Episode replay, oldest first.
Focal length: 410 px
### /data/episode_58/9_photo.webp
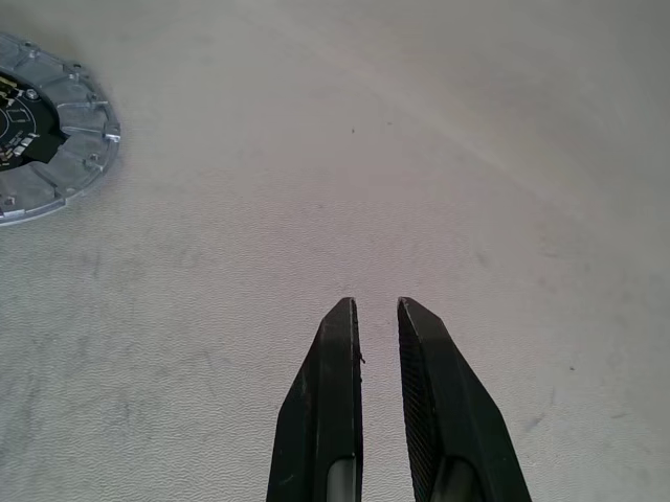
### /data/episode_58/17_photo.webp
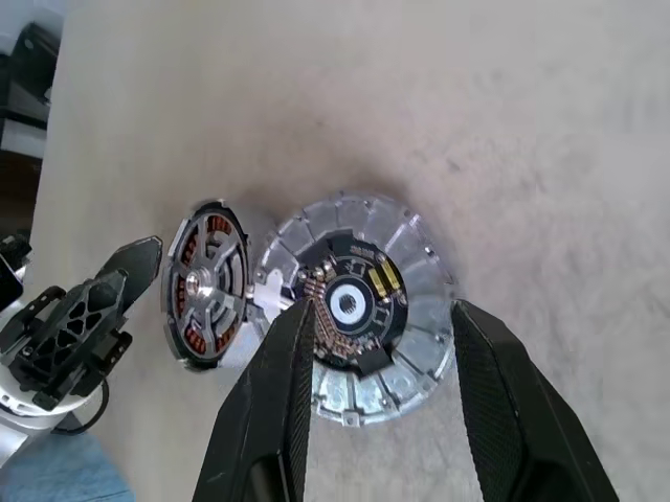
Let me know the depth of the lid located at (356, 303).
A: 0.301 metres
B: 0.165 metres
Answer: B
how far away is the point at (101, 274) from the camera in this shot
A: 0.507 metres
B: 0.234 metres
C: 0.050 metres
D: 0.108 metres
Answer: B
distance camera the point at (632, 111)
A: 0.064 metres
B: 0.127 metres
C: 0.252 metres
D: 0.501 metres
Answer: B
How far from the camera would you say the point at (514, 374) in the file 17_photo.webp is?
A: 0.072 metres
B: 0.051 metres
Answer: A
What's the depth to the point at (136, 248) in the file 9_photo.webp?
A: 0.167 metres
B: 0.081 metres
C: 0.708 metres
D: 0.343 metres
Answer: A
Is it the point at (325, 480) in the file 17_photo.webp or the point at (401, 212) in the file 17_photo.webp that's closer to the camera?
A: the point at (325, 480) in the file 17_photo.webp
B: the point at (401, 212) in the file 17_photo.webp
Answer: B
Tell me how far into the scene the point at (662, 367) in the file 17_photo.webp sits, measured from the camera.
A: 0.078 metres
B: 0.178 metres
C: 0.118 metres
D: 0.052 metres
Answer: C
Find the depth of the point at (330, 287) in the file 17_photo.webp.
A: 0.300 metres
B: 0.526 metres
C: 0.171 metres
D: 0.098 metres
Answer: C
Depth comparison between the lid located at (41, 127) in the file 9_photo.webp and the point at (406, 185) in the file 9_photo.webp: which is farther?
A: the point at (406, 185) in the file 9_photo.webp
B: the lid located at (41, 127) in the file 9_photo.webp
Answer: A
